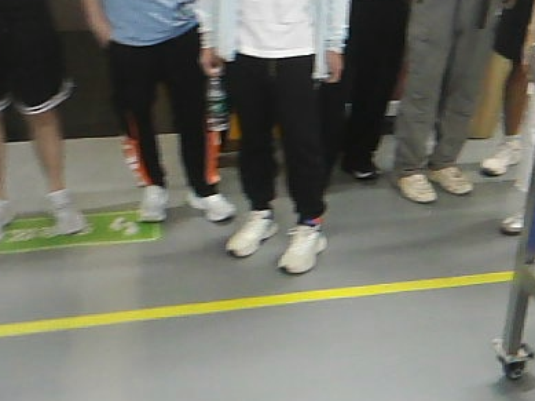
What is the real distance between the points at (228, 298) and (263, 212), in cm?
43.9
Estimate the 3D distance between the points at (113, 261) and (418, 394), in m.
1.219
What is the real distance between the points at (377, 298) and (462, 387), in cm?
48.5
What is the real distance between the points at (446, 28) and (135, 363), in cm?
170.9
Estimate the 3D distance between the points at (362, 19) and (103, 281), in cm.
148.2
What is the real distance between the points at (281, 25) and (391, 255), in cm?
93.3
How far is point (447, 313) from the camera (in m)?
2.249
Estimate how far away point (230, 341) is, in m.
2.101
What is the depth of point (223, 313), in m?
2.212
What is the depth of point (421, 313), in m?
2.224
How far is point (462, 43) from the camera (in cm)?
273.3
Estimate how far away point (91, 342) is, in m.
2.153
